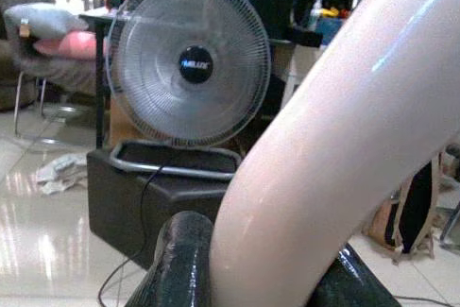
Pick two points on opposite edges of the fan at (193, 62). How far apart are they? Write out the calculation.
True size ≈ 41.8 cm
Edge pixels: (107, 62), (269, 62)
Apparent size = 269 − 107 = 162 px
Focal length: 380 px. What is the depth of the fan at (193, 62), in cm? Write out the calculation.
Distance from the camera = focal length × true size ÷ apparent size = 380 × 41.8 ÷ 162 = 98.0 cm
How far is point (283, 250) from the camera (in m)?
0.06
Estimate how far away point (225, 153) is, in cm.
118.4
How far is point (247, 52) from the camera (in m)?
0.99
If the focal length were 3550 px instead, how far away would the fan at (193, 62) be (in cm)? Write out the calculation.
Distance from the camera = focal length × true size ÷ apparent size = 3550 × 41.8 ÷ 162 = 916.0 cm
